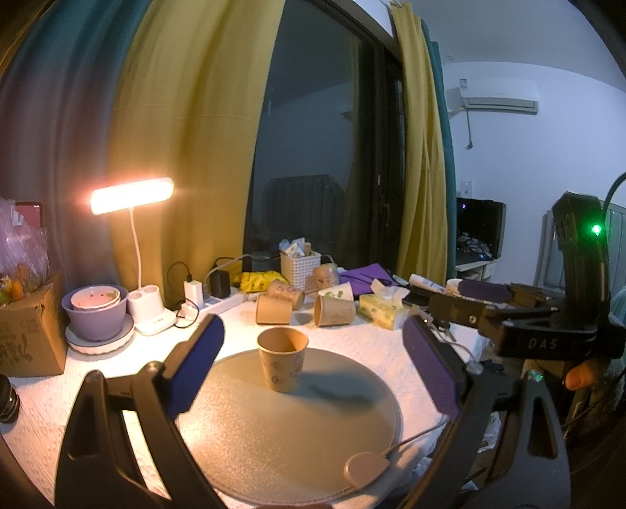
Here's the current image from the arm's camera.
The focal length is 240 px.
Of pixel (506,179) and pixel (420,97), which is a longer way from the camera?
pixel (506,179)
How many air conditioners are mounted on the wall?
There is one air conditioner on the wall.
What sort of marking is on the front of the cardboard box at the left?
Dark printed writing
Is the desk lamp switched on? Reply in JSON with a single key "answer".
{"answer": "yes"}
